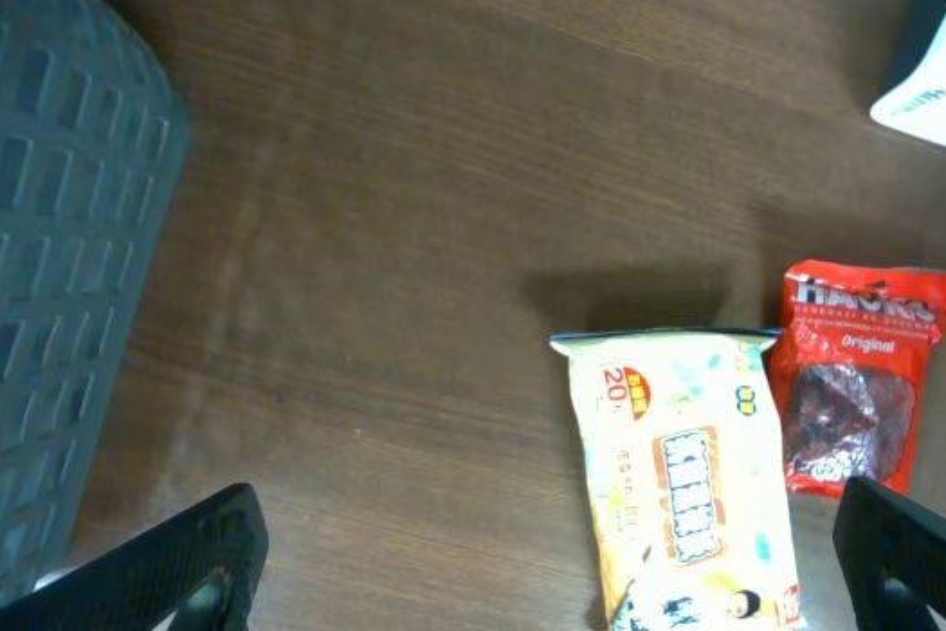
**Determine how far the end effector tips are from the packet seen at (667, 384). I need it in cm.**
25.5 cm

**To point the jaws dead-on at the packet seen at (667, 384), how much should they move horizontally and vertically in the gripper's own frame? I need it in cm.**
Right: 6.6 cm / down: 11.8 cm

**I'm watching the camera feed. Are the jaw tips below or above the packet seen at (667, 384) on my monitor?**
Below

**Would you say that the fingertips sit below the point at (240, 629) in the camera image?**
No

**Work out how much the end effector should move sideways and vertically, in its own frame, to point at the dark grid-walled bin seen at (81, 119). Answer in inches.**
Left: 7.6 in / up: 1.5 in

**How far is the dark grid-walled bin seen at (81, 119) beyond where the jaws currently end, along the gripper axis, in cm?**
17.6 cm

